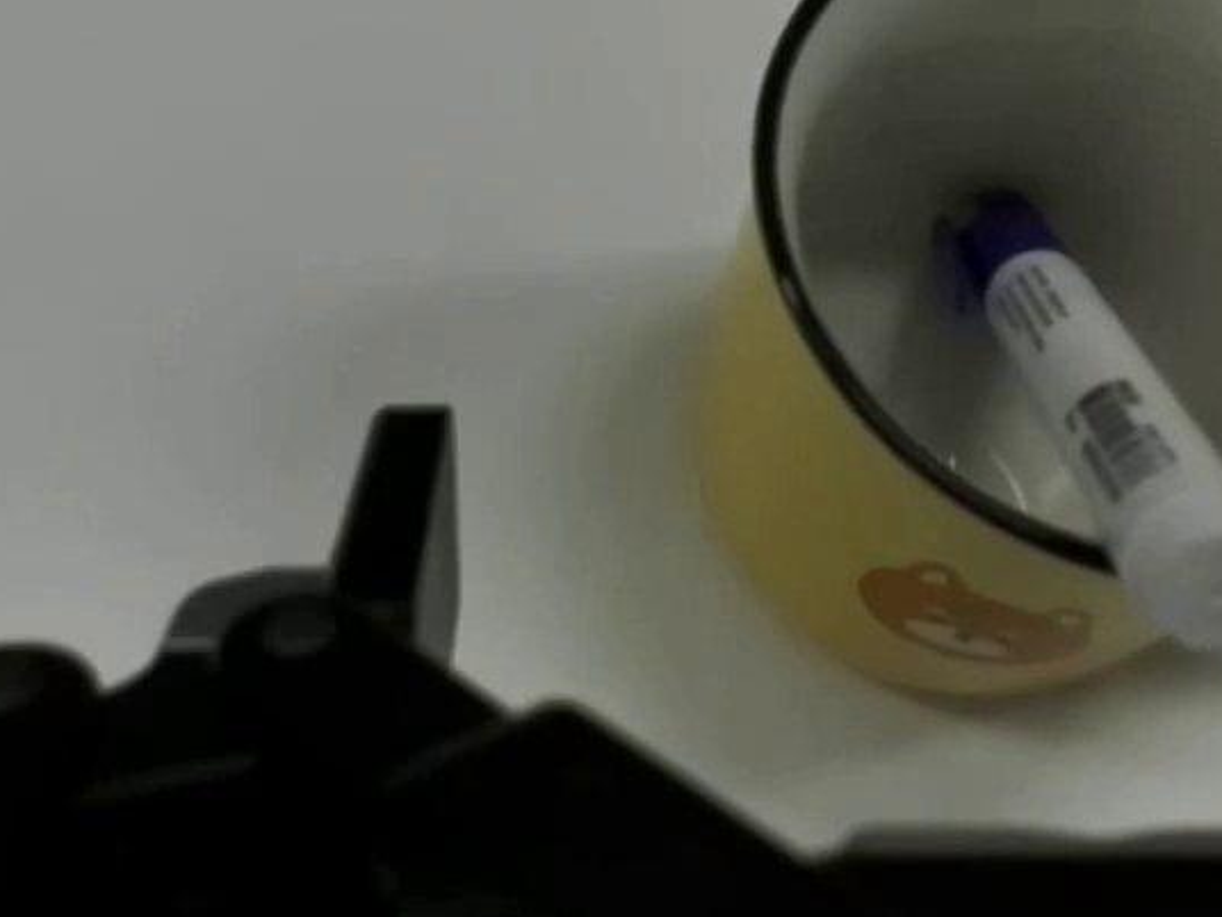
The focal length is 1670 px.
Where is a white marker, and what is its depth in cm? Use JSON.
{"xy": [1193, 546], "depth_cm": 15.9}
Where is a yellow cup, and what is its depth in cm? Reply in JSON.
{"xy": [1081, 44], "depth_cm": 24.5}
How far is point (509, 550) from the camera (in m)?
0.263
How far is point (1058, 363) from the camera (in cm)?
20.4
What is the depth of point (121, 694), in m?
0.117
